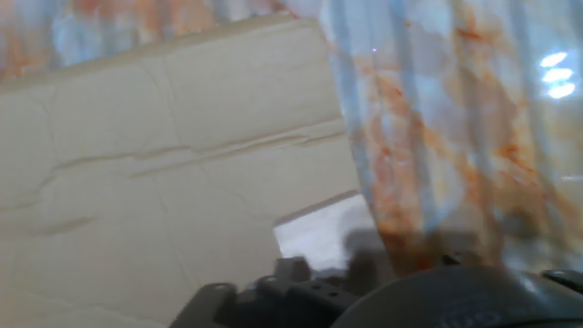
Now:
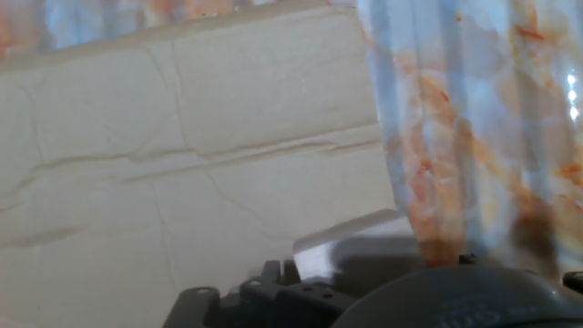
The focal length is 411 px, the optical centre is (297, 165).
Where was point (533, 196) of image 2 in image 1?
[477, 173]
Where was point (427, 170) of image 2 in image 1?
[387, 156]
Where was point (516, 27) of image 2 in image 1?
[458, 30]
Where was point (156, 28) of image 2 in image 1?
[149, 45]
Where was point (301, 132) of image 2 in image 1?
[278, 128]
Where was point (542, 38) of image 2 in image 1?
[480, 38]
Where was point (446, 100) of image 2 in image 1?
[400, 95]
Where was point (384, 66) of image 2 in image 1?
[347, 69]
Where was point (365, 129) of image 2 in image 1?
[332, 123]
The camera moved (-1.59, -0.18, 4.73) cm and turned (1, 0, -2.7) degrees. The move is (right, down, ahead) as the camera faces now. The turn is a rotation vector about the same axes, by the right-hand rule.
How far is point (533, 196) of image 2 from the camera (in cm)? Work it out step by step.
Same point in image 1: (477, 173)
Lens distortion: small
Corrected for the turn = (477, 173) rotated by (-1, 0, 2.7) degrees = (476, 189)
Disparity in x = 476 - 533 = -57 px
Pixels from centre = 476 - 297 = 179 px
Depth = (focal length * move right - pixels from centre * move ahead) / disparity = (411 * (-1.59) - 179 * 4.73) / (-57) = (-653.49 - 846.67) / (-57) = -1500.16 / (-57) = 26.3 cm
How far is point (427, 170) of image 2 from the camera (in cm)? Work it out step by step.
Same point in image 1: (387, 156)
Lens distortion: small
Corrected for the turn = (387, 156) rotated by (-1, 0, 2.7) degrees = (387, 167)
Disparity in x = 387 - 427 = -40 px
Pixels from centre = 387 - 297 = 90 px
Depth = (focal length * move right - pixels from centre * move ahead) / disparity = (411 * (-1.59) - 90 * 4.73) / (-40) = (-653.49 - 425.7) / (-40) = -1079.19 / (-40) = 27.0 cm
